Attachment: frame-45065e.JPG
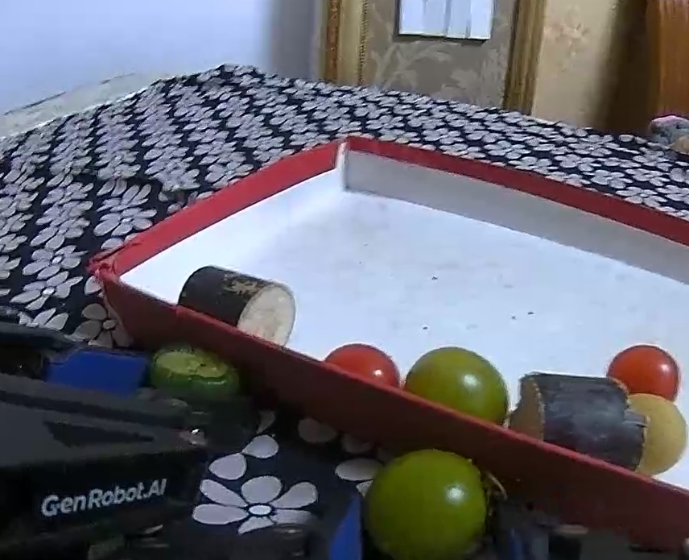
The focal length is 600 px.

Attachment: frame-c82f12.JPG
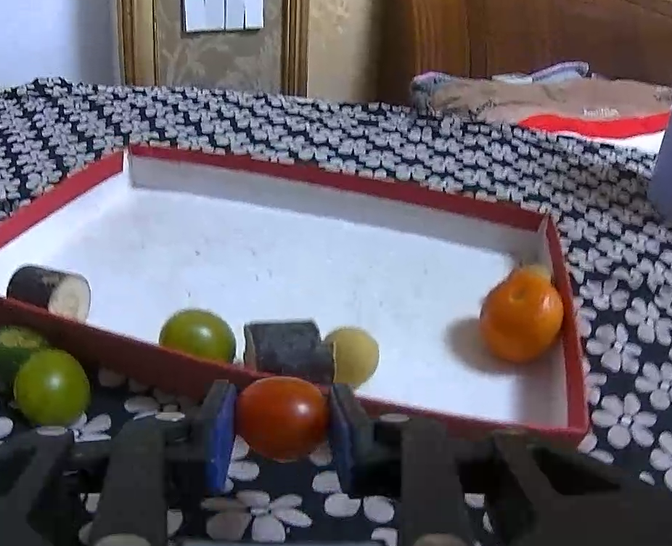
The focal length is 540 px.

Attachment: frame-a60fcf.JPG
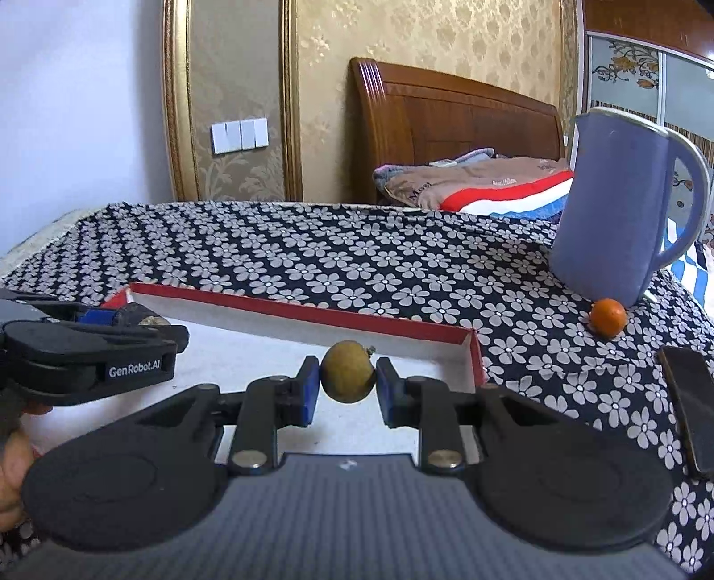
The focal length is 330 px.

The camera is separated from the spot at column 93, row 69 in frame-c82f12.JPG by 100.9 cm.
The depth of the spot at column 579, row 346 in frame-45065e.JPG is 23.9 cm.
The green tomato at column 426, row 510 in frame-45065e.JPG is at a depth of 12.5 cm.
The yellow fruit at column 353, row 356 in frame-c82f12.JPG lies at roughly 23.3 cm from the camera.
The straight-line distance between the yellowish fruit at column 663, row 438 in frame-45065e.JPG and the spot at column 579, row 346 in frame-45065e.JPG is 8.0 cm.
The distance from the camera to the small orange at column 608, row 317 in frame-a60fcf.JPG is 26.3 cm.
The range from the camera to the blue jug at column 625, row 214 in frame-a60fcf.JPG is 27.7 cm.
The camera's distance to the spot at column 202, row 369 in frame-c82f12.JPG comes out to 21.0 cm.
